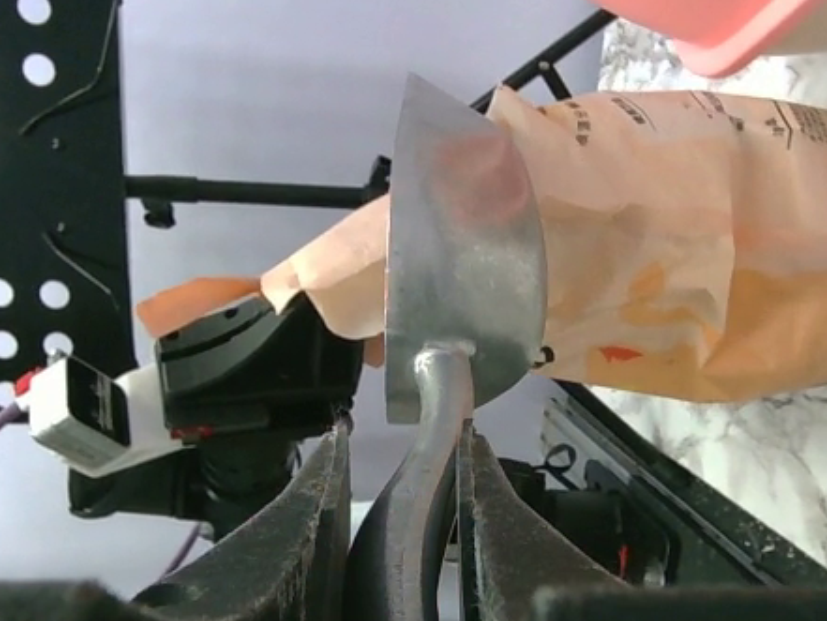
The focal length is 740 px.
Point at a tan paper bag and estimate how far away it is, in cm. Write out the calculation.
Pixel: (747, 250)
Opposite edges: (760, 395), (763, 101)
Size in pixels = √((763 - 760)² + (395 - 101)²) = 294 px
Actual size ≈ 12.2 cm
Depth = focal length · actual size / size in pixels = 740 · 12.2 / 294 = 30.7 cm
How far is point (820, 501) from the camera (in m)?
0.361
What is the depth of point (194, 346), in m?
0.371
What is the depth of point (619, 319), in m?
0.286
